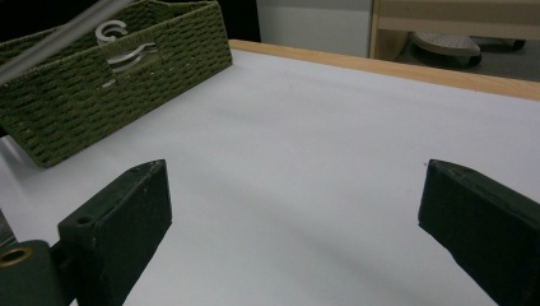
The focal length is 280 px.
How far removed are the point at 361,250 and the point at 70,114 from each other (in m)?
0.41

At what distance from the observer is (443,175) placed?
0.08 m

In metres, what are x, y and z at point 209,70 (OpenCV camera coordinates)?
(-0.116, -0.158, 0.534)

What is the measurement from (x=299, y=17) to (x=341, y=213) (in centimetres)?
159.3

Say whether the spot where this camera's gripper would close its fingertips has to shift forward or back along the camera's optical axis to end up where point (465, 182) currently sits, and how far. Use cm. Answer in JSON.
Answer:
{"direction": "back", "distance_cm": 3.6}

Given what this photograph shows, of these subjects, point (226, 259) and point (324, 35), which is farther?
point (324, 35)

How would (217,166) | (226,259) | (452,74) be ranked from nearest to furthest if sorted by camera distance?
(226,259), (217,166), (452,74)

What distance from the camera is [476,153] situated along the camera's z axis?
294 millimetres

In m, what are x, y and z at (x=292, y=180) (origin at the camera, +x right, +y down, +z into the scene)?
(0.025, 0.030, 0.304)

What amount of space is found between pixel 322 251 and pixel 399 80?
31.8 centimetres

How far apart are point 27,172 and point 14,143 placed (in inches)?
4.49

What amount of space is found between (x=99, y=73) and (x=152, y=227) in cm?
40.1

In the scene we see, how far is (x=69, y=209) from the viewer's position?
318 millimetres

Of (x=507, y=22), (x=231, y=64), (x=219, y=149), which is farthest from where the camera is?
(x=507, y=22)

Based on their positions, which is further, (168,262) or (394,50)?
(394,50)

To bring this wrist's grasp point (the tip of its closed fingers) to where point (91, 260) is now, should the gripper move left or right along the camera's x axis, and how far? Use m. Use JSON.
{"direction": "left", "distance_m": 0.046}

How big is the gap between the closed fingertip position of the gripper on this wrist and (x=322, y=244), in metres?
0.15

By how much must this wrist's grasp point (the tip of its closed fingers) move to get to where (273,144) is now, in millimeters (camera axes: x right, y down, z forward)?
(-4, -17, 244)

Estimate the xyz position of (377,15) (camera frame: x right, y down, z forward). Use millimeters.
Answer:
(544, -688, 1383)

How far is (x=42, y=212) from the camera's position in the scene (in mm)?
322

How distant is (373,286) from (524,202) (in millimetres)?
168

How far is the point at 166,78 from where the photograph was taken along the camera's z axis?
474mm

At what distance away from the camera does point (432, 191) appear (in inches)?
3.43

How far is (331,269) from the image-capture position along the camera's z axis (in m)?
0.22

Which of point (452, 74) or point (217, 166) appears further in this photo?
point (452, 74)

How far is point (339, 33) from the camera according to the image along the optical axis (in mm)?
1531

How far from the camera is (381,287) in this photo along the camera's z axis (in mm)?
206
